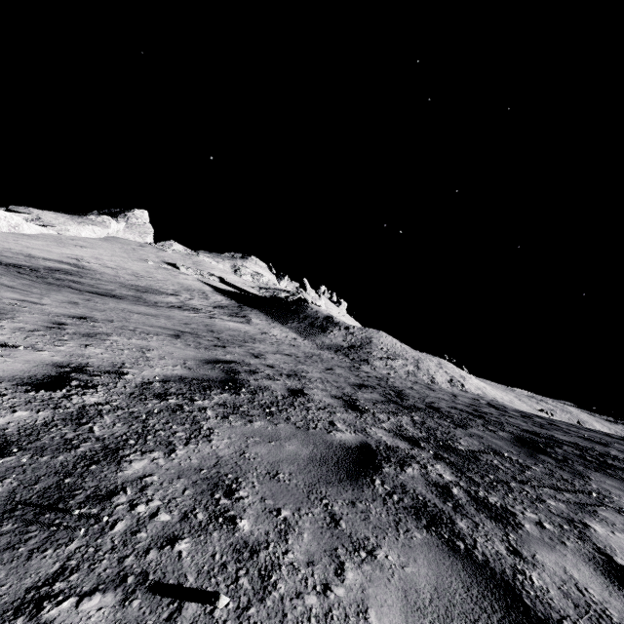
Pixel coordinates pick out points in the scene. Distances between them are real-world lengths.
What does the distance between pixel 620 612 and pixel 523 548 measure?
48 cm

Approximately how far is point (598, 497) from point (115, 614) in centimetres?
454

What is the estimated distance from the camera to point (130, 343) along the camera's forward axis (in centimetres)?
541

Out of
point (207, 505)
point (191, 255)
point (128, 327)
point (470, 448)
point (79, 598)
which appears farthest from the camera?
point (191, 255)

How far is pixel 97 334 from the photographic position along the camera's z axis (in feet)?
17.3

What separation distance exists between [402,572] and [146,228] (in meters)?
55.4

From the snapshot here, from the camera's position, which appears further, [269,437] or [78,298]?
[78,298]

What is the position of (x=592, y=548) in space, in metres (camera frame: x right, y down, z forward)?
(2.08, 1.76, 2.32)

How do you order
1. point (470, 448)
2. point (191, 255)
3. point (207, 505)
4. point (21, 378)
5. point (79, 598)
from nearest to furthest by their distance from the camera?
point (79, 598)
point (207, 505)
point (21, 378)
point (470, 448)
point (191, 255)

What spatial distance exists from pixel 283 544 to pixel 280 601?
0.33 m

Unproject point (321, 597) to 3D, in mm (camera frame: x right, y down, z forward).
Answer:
(41, 1263, 1382)

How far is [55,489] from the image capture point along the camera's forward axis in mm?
1669

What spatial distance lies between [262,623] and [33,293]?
30.9ft

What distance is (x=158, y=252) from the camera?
1633 inches

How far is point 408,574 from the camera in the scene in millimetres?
1636

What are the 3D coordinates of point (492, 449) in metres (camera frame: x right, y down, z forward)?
(2.68, 2.05, 4.62)

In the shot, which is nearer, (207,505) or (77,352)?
(207,505)

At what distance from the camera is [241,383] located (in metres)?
4.91

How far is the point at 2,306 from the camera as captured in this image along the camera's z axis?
5148mm

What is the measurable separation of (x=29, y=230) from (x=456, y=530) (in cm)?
3522

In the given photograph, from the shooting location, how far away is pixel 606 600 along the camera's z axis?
1.82 m

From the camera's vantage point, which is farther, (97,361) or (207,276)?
(207,276)

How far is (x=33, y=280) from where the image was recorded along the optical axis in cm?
1109
